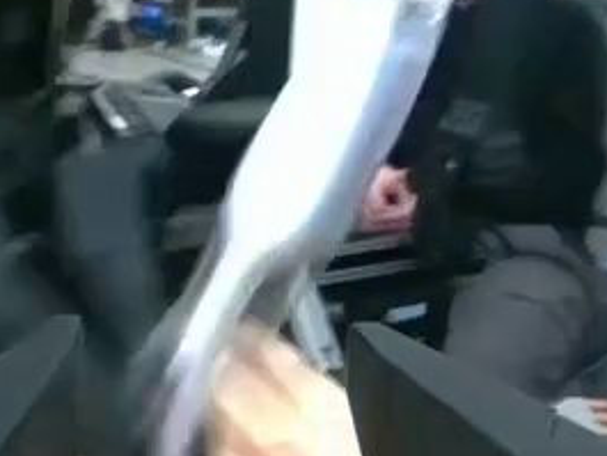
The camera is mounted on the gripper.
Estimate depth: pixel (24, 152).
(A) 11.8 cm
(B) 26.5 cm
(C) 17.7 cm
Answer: C
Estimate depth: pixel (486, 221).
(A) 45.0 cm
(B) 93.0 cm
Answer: B
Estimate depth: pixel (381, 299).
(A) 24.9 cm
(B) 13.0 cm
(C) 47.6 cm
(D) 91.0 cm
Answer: D
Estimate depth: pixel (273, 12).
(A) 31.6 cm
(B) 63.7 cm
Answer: B
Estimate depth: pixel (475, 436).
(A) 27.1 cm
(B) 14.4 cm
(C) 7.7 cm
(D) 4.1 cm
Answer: C
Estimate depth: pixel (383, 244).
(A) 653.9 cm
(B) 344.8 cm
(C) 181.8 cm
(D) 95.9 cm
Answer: D
